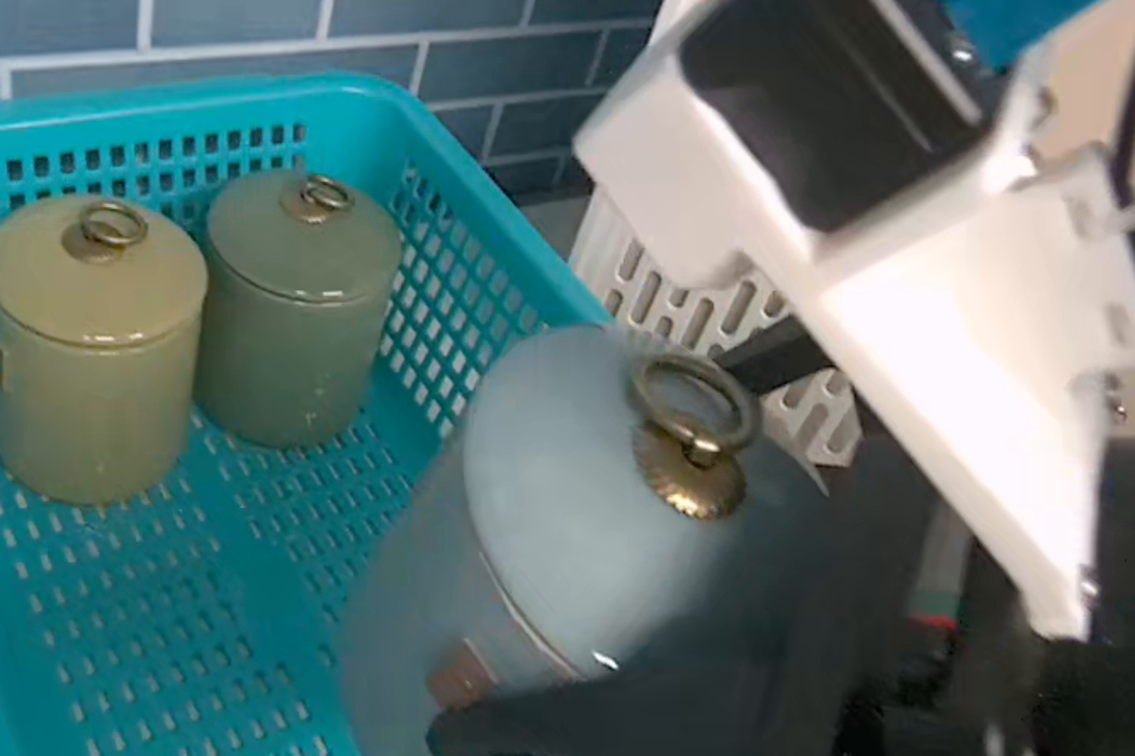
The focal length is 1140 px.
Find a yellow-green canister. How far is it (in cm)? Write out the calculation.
Pixel: (94, 265)
Endpoints: (95, 199), (95, 503)
Apparent size = 503 - 199 = 304 px
Real size ≈ 11.1 cm
Depth = focal length * real size / apparent size = 1140 * 11.1 / 304 = 41.6 cm
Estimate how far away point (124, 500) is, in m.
0.461
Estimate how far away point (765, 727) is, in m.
0.149
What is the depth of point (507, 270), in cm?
46.6
